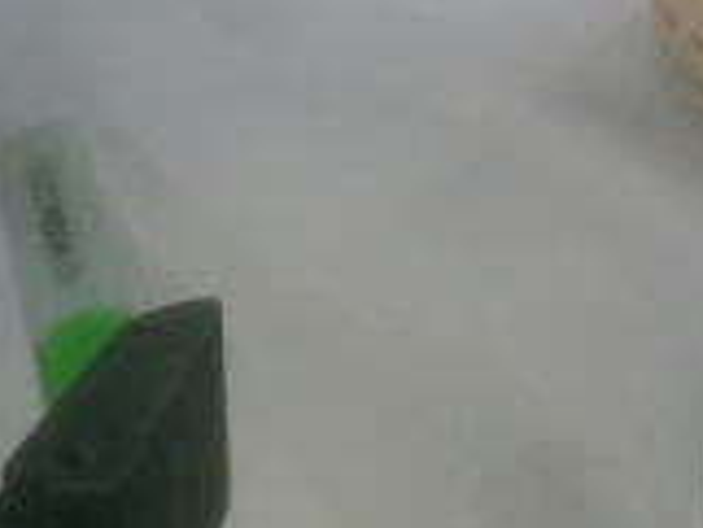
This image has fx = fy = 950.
Query: Find the real distance, not the image one, between pixel [434, 181] and the highlighter at pixel [58, 246]. Use cm. Tell me briefly. It may not be in the frame, in which case answer "not visible".
Result: That's roughly 10 cm.
Query: So how far away from us is pixel [120, 207] in this picture? Use cm. Tell me briefly.
Result: Estimated at 26 cm.
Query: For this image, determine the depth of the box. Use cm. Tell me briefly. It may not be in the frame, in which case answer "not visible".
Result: not visible
